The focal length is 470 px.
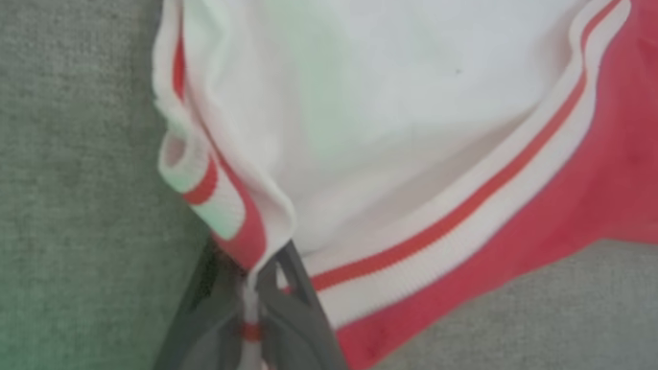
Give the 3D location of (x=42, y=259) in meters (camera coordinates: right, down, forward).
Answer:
(-0.049, 0.013, 0.074)

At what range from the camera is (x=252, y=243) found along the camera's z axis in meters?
0.084

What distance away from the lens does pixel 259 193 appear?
0.089m

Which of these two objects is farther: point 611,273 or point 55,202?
point 611,273

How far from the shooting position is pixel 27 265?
7.3 cm

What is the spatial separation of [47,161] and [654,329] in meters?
0.218

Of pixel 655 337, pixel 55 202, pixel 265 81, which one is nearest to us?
pixel 55 202

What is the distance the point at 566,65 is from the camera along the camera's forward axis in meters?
0.147

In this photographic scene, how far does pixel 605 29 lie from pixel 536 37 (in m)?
0.035

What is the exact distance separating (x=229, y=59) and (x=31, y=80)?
1.43 inches

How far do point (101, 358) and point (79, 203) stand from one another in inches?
1.12

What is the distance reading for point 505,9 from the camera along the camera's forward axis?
0.451ft

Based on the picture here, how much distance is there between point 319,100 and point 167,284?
0.049 m

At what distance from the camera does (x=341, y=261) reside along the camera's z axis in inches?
4.00

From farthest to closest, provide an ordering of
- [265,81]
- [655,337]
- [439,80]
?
1. [655,337]
2. [439,80]
3. [265,81]

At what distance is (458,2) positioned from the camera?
0.128 meters

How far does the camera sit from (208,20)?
0.089 m

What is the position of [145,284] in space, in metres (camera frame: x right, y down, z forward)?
(-0.034, 0.019, 0.084)

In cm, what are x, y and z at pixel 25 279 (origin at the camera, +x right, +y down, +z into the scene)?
(-5.1, 1.6, 7.3)

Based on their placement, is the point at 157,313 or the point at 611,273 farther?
the point at 611,273

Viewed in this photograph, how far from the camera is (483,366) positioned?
13.7 cm

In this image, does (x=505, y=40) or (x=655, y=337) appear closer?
(x=505, y=40)
